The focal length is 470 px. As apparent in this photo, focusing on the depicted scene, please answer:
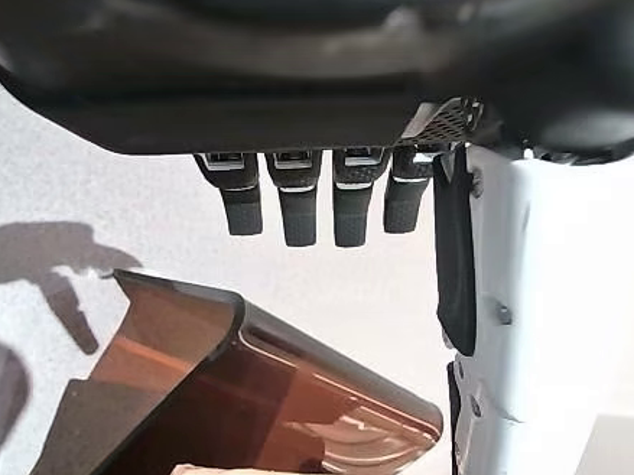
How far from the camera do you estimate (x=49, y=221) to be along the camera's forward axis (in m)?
0.48

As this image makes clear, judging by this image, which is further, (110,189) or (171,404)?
(110,189)

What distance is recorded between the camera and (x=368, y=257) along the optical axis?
77.2 cm

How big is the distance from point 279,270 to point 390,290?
0.24m

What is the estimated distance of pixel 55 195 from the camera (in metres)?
0.48

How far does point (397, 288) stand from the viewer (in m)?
0.81

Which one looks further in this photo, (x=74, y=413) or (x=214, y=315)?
(x=74, y=413)

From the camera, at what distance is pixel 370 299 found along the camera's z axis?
29.90 inches

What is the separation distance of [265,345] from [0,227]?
1.055ft

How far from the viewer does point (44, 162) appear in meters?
0.48

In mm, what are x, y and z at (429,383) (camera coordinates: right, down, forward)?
(208, 267, 824)

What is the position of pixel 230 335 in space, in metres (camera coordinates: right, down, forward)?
(-0.051, 0.059, 0.276)

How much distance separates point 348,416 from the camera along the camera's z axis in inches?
15.29

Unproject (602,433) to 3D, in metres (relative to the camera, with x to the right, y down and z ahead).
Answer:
(0.666, 0.456, 1.030)

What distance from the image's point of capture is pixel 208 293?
0.32 metres

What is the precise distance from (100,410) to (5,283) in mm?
157

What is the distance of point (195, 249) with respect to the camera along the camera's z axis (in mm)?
575

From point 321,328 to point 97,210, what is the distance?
0.34m

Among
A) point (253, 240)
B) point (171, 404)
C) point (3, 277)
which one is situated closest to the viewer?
point (171, 404)

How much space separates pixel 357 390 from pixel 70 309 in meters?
0.31

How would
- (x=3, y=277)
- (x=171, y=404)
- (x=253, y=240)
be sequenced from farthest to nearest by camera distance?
1. (x=253, y=240)
2. (x=3, y=277)
3. (x=171, y=404)

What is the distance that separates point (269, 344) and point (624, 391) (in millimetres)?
1156
